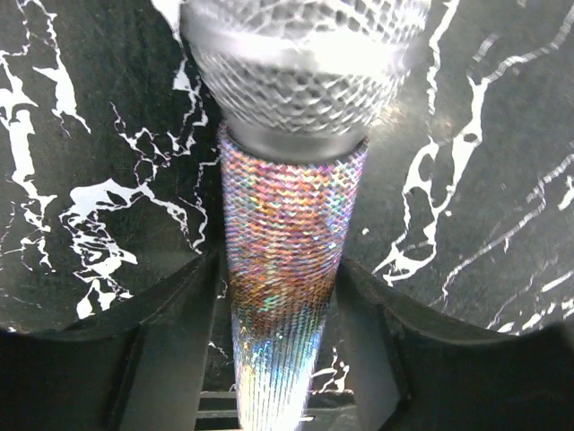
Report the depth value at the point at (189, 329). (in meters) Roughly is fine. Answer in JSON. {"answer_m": 0.10}
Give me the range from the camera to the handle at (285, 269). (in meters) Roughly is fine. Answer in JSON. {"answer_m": 0.11}
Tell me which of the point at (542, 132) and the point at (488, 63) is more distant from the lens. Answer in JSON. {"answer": "point at (542, 132)"}
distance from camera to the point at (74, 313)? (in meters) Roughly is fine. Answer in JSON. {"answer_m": 0.17}
